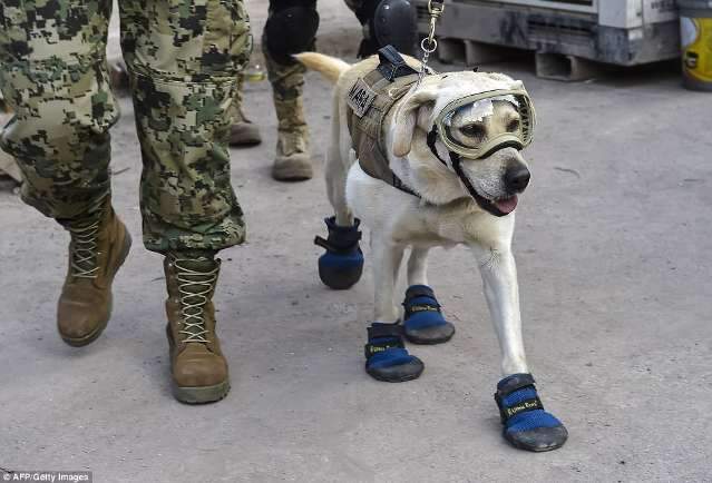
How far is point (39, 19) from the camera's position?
2623 millimetres

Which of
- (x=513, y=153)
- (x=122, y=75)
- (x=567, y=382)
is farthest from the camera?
(x=122, y=75)

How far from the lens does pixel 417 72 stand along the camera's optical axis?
3053 millimetres

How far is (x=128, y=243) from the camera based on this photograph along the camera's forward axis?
3371 mm

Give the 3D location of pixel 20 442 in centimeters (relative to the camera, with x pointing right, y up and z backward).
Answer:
(-85, -51, -275)

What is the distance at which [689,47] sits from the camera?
549 centimetres

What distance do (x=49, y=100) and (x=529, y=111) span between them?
3.84 ft

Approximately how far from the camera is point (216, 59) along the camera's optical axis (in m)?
2.79

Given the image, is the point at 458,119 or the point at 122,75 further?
the point at 122,75

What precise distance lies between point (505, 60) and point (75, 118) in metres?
4.23

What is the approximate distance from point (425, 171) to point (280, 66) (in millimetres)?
2217

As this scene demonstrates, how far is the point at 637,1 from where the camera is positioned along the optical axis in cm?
552

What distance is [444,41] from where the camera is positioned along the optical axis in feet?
21.7

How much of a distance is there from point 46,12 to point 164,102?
36cm

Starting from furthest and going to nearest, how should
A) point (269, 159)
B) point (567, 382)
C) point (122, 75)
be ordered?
1. point (122, 75)
2. point (269, 159)
3. point (567, 382)

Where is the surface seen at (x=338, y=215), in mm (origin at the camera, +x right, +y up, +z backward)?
(-58, 85, -3543)

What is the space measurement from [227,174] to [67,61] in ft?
1.73

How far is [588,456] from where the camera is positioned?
2.57 metres

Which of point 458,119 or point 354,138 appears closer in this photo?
point 458,119

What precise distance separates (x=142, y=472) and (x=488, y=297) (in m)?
0.96

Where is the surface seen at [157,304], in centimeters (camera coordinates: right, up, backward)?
(-66, -21, -361)

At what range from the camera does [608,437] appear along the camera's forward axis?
8.69 feet

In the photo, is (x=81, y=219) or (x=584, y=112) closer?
(x=81, y=219)
